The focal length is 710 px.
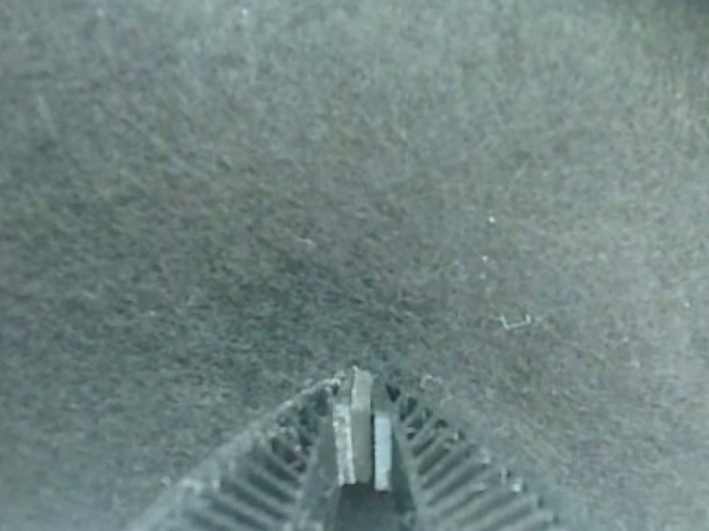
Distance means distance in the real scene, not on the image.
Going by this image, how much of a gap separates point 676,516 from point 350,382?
6.9 centimetres

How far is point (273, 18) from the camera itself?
0.414 feet

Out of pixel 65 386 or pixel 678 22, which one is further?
pixel 65 386

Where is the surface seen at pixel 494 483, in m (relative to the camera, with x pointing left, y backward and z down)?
(-0.022, -0.108, 0.034)

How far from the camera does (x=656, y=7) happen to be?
0.10 m

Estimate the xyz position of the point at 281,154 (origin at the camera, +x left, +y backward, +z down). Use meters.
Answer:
(0.013, -0.129, -0.020)

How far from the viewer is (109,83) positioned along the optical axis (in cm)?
13.1

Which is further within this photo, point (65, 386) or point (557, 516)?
point (65, 386)

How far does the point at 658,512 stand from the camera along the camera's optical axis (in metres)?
0.13

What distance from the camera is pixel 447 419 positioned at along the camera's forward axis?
122 mm

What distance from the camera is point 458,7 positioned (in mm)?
121

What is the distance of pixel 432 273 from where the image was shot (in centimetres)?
12.9

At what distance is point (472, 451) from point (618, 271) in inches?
1.69

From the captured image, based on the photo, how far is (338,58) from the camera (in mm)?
126

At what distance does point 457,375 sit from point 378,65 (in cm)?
5.8

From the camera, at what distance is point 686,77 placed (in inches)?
4.18

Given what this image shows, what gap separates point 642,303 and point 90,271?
0.10 metres

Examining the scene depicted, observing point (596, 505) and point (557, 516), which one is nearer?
point (557, 516)

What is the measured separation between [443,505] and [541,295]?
44 mm

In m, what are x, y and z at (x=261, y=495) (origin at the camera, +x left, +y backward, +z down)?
(0.014, -0.111, 0.036)

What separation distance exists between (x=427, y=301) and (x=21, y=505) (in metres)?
0.09
